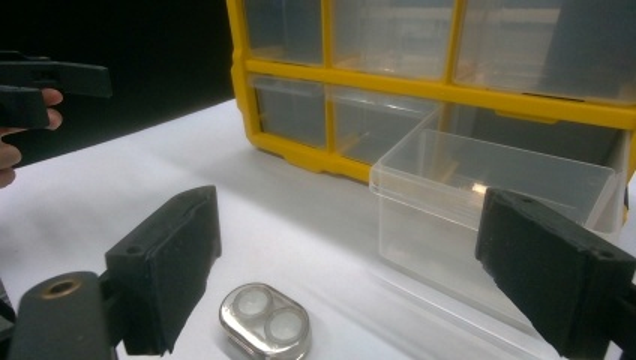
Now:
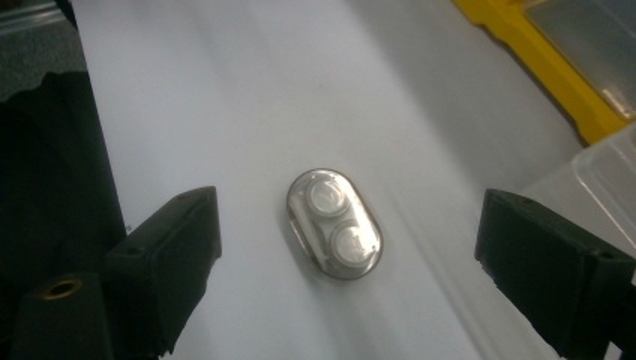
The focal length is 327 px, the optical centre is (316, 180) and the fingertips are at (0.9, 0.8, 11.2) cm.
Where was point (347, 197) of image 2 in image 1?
[268, 295]
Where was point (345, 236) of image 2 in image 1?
[276, 322]
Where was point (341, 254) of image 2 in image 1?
[277, 336]
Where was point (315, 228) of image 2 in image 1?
[250, 328]
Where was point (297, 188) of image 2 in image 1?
[226, 307]
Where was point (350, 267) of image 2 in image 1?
[289, 347]
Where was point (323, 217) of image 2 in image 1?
[254, 318]
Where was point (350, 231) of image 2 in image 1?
[279, 317]
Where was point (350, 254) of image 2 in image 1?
[284, 333]
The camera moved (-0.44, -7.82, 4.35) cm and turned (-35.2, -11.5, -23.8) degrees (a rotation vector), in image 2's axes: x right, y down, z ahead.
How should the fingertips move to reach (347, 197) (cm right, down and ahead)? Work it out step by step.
Match in image 1: (268, 295)
Lens distortion: small
Corrected for the turn = (268, 295) rotated by (35.2, 11.5, 23.8) degrees = (335, 77)
Disparity in y = 77 − 197 = -120 px
Pixels from centre = 77 − 180 = -103 px
Depth = (focal length × move down − pixels from centre × move ahead) ÷ disparity = (327 × (-7.82) − (-103) × 4.35) ÷ (-120) = (-2557.14 − (-448.05)) ÷ (-120) = -2109.09 ÷ (-120) = 17.6 cm
Right of the camera = (x − centre x) × depth ÷ focal length = (347 − 316) × 17.6 ÷ 327 = 1.7 cm
Down from the camera = (y − centre y) × depth ÷ focal length = (197 − 180) × 17.6 ÷ 327 = 0.9 cm
From the fingertips = (right, down, depth) − fingertips = (1.7, 0.9, 17.6) − (0.9, 0.8, 11.2) = (0.8, 0.1, 6.4) cm
Is that point where the fingertips would close? no
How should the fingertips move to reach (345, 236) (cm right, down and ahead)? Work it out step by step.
Match in image 1: (276, 322)
Lens distortion: small
Corrected for the turn = (276, 322) rotated by (35.2, 11.5, 23.8) degrees = (333, 104)
Disparity in y = 104 − 236 = -132 px
Pixels from centre = 104 − 180 = -76 px
Depth = (focal length × move down − pixels from centre × move ahead) ÷ disparity = (327 × (-7.82) − (-76) × 4.35) ÷ (-132) = (-2557.14 − (-330.6)) ÷ (-132) = -2226.54 ÷ (-132) = 16.9 cm
Right of the camera = (x − centre x) × depth ÷ focal length = (345 − 316) × 16.9 ÷ 327 = 1.5 cm
Down from the camera = (y − centre y) × depth ÷ focal length = (236 − 180) × 16.9 ÷ 327 = 2.9 cm
From the fingertips = (right, down, depth) − fingertips = (1.5, 2.9, 16.9) − (0.9, 0.8, 11.2) = (0.6, 2.1, 5.7) cm
Is that point where the fingertips would close? no
